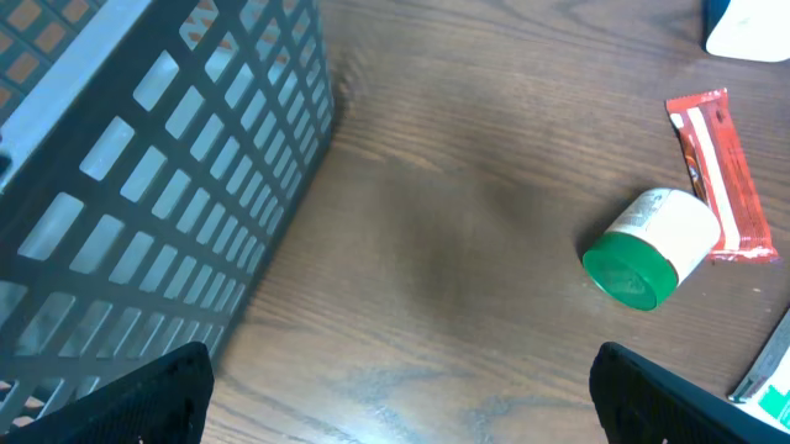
Say whether the green cap is left of the gripper. True or false?

False

Along the direction of approach, how far does the green cap lie ahead of the tips? I need it in centimetres. Round it. Reply in plain English.

Counting only the direction the gripper points, the green cap is ahead of the jaw tips by 18 cm.

